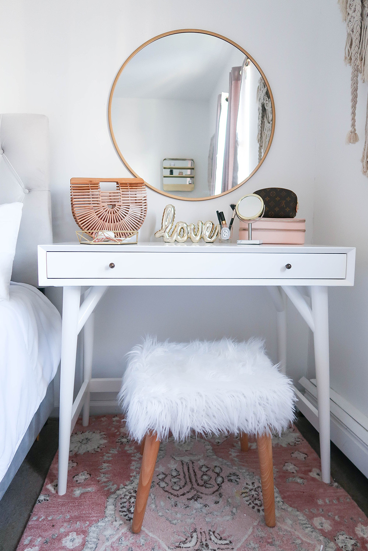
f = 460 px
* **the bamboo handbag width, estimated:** 0.24m
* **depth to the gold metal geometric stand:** 1.40m
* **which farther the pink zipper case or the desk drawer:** The pink zipper case
